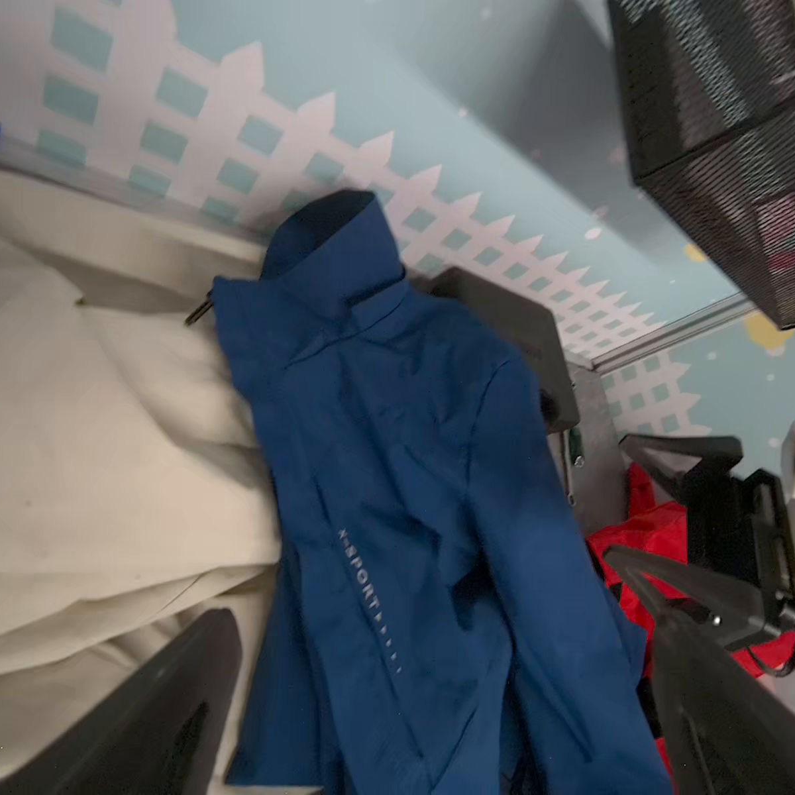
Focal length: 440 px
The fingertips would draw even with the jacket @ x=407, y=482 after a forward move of 22.1 cm.
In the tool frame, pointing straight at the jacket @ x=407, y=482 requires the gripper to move down.
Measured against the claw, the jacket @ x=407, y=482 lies left.
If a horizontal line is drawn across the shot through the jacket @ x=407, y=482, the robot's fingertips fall below it.
